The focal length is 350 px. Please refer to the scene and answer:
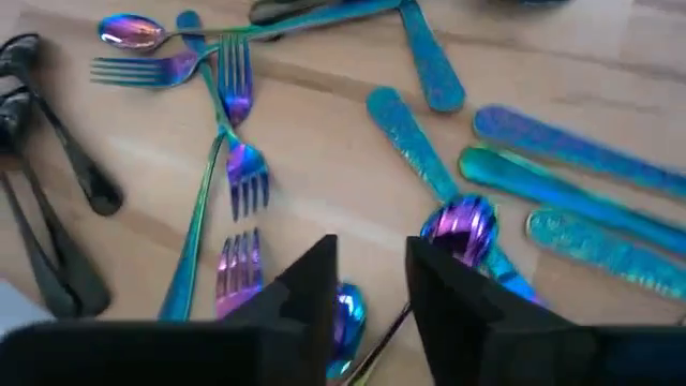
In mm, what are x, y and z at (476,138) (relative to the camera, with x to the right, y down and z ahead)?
(68, -26, 174)

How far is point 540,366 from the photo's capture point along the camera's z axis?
0.047m

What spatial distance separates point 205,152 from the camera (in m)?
0.211

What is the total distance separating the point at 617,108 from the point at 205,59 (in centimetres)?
23.7

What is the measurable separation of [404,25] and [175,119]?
0.155 metres

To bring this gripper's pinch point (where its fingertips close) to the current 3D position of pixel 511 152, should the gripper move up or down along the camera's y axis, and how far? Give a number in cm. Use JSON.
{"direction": "up", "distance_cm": 3.7}

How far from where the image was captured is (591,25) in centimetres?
17.7

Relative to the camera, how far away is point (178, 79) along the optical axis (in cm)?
23.3

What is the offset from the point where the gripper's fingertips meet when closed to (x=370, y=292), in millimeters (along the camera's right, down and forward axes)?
(3, 29, 55)

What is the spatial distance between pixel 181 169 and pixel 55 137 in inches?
4.31

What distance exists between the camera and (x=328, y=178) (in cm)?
18.8

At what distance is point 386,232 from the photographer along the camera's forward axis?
0.171 meters

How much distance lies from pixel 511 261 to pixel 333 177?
9.4 cm

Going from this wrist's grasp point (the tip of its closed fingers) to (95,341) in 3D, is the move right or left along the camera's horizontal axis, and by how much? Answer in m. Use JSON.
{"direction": "left", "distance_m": 0.035}

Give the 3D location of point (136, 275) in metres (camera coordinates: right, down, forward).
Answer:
(-0.115, 0.047, 0.195)

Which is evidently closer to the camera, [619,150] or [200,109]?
[619,150]

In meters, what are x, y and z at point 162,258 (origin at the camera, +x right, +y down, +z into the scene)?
(-0.100, 0.038, 0.195)

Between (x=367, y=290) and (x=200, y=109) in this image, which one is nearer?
(x=367, y=290)

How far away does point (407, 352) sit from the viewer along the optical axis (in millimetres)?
151

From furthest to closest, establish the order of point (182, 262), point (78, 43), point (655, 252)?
1. point (78, 43)
2. point (182, 262)
3. point (655, 252)

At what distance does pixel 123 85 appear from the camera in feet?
0.779

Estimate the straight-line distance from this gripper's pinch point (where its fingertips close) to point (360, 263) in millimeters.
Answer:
63

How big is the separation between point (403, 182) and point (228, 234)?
9.8cm

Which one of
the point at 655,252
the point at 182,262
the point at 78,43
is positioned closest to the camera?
the point at 655,252

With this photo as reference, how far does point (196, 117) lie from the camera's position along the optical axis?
221mm

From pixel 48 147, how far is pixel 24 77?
61 millimetres

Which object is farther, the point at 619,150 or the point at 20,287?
the point at 20,287
